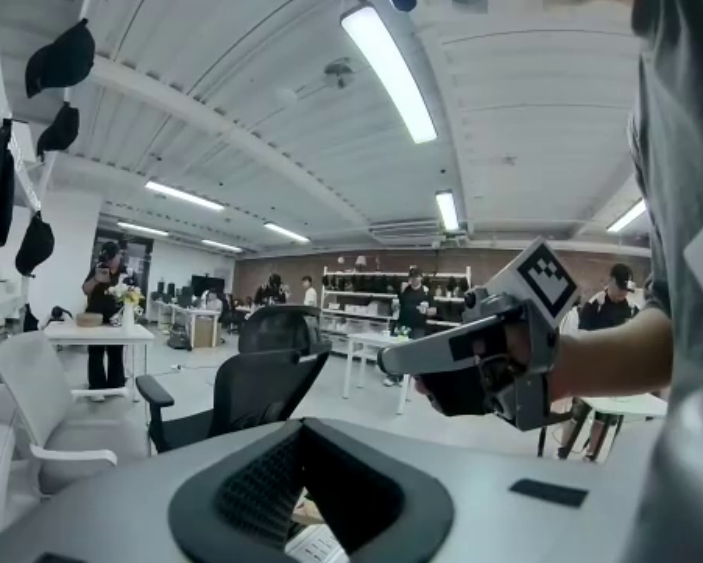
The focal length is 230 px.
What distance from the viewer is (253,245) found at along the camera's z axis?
5.03 m

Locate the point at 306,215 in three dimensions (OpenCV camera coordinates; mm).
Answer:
(-872, -1325, 4590)

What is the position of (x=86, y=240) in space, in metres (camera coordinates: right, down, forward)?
(-4.606, -0.854, 2.536)

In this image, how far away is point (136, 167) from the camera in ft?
7.87

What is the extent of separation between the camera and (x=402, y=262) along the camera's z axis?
474.5 centimetres

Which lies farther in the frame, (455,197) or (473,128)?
(455,197)

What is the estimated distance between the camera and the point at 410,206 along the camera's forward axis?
4.00 meters

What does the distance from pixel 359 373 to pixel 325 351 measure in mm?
3079

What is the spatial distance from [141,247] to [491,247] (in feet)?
24.24

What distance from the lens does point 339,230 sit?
16.157 ft

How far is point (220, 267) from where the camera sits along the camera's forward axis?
15.433 feet

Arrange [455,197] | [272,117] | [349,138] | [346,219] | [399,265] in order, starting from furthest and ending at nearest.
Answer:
[399,265]
[346,219]
[455,197]
[349,138]
[272,117]

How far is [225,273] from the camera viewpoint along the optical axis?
471.8 cm

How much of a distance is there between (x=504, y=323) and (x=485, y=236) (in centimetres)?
476.0

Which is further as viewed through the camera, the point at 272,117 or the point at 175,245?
the point at 175,245

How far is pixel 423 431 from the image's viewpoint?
2.10m

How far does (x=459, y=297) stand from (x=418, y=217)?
1.59 meters

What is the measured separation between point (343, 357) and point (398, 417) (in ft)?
7.82

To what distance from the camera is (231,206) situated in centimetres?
409.6

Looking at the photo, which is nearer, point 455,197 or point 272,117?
point 272,117

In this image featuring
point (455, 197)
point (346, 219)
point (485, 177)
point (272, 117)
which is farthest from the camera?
point (346, 219)

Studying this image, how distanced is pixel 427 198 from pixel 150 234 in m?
5.86

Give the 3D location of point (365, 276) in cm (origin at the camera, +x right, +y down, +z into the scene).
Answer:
(28.3, -9.3, 477.9)
